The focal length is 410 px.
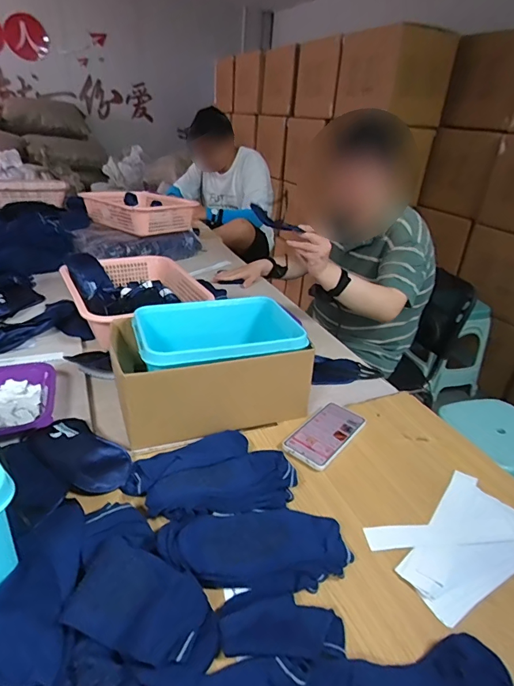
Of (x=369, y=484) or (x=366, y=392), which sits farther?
(x=366, y=392)

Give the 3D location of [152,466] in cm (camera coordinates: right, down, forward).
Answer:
(-15.3, 18.2, 61.0)

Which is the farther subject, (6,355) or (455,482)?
(6,355)

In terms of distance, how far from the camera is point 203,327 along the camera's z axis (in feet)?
2.625

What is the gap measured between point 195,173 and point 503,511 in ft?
7.086

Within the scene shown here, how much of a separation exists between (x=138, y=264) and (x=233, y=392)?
660 mm

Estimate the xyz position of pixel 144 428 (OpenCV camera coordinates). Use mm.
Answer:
(-178, 135, 656)

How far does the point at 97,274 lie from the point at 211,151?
128.1cm

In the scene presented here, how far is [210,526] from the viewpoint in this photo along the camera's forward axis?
0.534 meters

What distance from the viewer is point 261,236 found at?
219.8 centimetres

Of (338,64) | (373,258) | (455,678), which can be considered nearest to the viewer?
(455,678)

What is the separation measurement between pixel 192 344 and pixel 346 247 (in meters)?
0.762

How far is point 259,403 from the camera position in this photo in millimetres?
720

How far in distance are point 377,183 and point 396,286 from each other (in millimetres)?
281

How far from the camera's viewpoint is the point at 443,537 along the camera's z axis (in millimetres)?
561

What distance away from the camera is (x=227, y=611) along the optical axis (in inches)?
18.03

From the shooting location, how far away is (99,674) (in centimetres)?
38.9

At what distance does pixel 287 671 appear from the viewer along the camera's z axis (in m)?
0.394

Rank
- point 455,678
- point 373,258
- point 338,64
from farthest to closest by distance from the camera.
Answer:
point 338,64, point 373,258, point 455,678

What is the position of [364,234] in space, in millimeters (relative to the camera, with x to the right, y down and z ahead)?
(326, -328, 1259)

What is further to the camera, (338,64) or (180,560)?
(338,64)

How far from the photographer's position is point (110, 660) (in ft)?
1.295

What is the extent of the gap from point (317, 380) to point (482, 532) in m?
0.403
